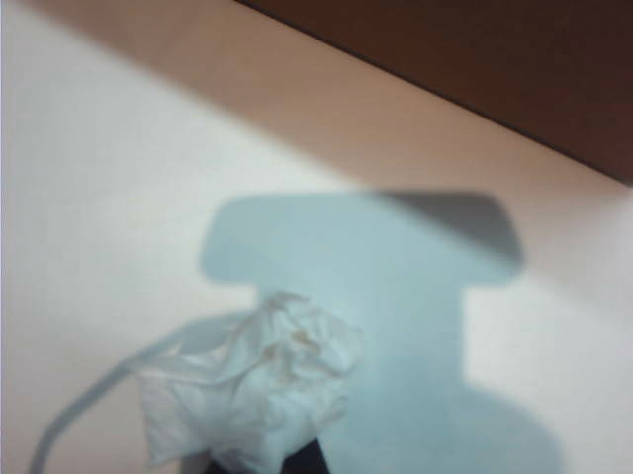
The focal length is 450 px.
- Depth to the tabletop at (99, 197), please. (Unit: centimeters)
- Approx. 13.4 centimeters.
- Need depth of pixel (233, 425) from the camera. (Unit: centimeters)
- Approx. 10.2 centimeters.
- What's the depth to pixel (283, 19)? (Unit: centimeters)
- Approx. 13.0 centimeters.
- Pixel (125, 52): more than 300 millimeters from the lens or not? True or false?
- False.
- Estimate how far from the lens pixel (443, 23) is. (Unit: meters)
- Approx. 0.092 meters.
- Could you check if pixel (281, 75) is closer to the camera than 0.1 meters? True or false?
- False.
